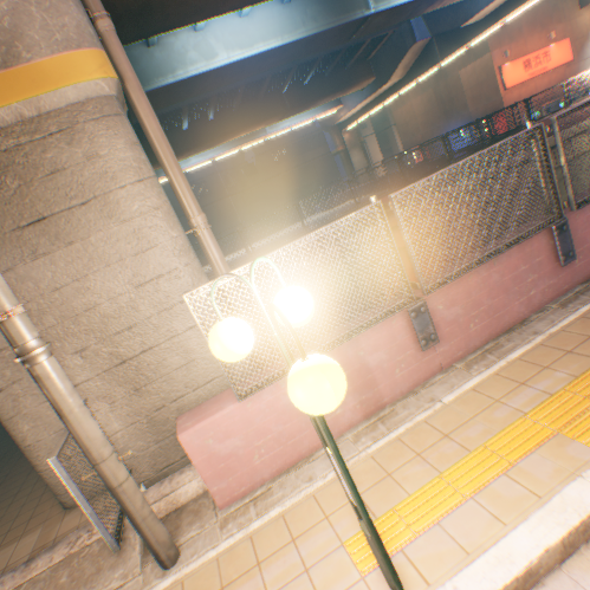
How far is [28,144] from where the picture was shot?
432 cm

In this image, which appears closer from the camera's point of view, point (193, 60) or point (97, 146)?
point (97, 146)

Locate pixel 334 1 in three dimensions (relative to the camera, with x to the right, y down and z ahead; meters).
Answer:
(1.50, -11.33, 14.91)

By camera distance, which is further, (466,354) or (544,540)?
(466,354)

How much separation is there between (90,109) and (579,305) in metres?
6.43

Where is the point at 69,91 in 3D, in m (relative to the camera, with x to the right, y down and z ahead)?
(-2.59, -2.32, 4.36)

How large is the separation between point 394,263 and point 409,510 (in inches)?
91.8

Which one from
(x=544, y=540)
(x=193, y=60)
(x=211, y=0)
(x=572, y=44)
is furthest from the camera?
(x=572, y=44)

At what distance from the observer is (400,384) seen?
4.47 meters

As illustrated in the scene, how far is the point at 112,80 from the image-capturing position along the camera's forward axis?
460cm

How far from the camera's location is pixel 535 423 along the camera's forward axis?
338cm

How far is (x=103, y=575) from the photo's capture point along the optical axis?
3.63 metres

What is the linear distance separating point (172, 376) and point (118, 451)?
119cm

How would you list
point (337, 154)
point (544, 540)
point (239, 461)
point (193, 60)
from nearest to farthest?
point (544, 540) < point (239, 461) < point (193, 60) < point (337, 154)

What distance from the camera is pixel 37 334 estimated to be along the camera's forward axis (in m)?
3.03

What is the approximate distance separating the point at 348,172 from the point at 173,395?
37046mm

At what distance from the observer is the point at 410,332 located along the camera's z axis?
14.5ft

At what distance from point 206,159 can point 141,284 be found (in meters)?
27.5

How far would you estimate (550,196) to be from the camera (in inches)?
183

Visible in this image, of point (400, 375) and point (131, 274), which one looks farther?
point (131, 274)

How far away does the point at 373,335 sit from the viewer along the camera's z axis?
168 inches

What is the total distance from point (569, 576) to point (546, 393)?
167 centimetres

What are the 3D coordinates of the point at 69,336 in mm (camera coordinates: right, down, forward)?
(-2795, 517, 4642)
